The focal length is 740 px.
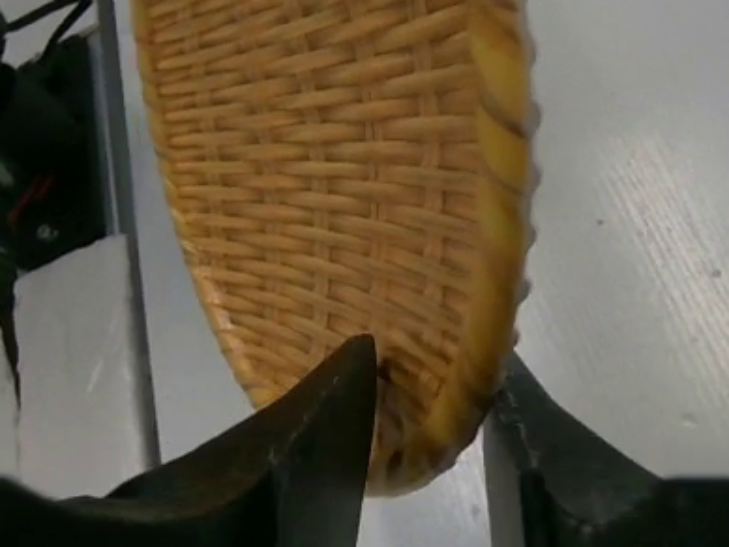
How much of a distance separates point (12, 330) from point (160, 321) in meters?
0.122

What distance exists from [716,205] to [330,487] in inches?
11.91

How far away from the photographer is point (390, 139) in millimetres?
135

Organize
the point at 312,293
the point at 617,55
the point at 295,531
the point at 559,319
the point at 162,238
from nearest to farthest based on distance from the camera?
the point at 295,531
the point at 312,293
the point at 559,319
the point at 617,55
the point at 162,238

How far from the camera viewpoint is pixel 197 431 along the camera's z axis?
431 mm

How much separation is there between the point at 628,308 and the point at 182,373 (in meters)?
0.260

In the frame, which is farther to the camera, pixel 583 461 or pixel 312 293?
pixel 312 293

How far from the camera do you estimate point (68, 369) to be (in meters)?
0.489

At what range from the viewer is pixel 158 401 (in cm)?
45.2

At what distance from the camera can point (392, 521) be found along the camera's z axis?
0.359 metres

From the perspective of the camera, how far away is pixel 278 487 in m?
0.077

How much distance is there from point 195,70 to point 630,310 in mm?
235

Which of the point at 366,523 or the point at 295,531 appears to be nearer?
the point at 295,531

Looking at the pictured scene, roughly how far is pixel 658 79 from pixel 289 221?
282 millimetres

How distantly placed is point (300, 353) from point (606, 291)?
0.717 feet

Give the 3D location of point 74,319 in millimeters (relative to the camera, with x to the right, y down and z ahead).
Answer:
(-188, 30, 504)

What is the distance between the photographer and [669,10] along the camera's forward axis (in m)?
0.389

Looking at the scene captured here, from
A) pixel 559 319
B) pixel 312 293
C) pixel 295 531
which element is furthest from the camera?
pixel 559 319

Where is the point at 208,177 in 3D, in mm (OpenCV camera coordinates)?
(-41, -26, 203)

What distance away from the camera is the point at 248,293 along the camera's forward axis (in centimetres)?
19.9

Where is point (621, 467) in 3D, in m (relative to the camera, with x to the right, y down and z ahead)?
(0.029, 0.022, 0.080)

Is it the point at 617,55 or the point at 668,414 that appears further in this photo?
the point at 617,55

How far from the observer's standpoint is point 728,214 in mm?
336
